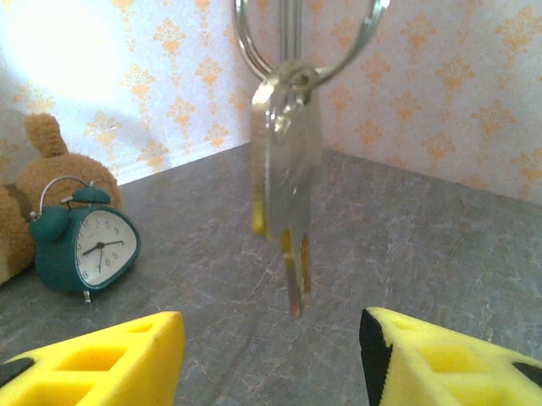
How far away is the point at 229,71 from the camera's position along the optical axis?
25.79 inches

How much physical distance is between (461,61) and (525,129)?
0.458ft

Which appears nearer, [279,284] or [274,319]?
[274,319]

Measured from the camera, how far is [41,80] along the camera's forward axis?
44.3 centimetres

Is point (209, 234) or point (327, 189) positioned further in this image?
point (327, 189)

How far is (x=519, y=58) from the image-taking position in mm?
460

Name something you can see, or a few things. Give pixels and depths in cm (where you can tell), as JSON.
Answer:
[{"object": "teal alarm clock", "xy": [85, 250], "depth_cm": 31.4}, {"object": "key ring", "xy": [292, 51]}]

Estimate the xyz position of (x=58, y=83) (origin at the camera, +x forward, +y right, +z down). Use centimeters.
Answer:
(45.9, -28.9, -16.8)

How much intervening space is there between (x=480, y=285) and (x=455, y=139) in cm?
31.5

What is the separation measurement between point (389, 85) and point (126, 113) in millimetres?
462

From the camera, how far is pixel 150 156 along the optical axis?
0.592 m

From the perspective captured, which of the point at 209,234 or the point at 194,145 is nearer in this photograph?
the point at 209,234

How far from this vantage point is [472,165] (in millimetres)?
551

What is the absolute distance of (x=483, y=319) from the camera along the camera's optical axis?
11.48 inches

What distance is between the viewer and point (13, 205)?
1.099 feet

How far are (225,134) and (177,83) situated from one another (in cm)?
15.0

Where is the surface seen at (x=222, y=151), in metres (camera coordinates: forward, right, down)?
(0.697, -0.093, -0.109)

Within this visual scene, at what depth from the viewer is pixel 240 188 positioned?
1.770 ft
